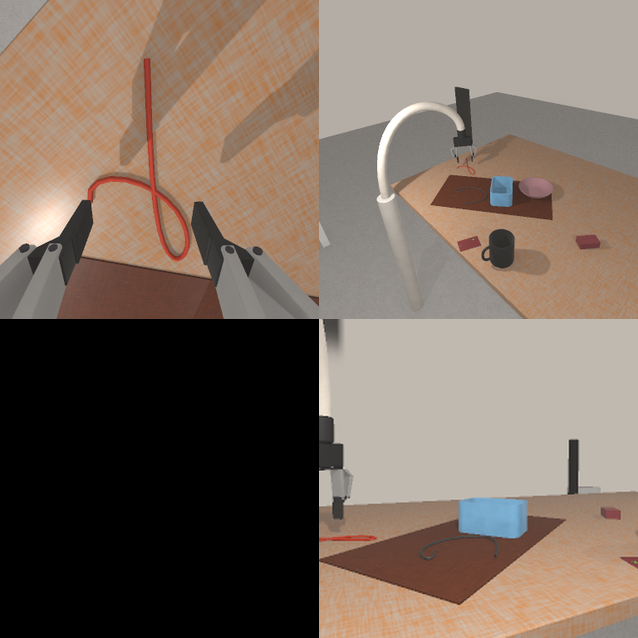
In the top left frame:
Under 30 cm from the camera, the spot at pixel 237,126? yes
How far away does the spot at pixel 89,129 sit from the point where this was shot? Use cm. about 15.3 cm
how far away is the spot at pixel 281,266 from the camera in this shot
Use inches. about 9.6 in
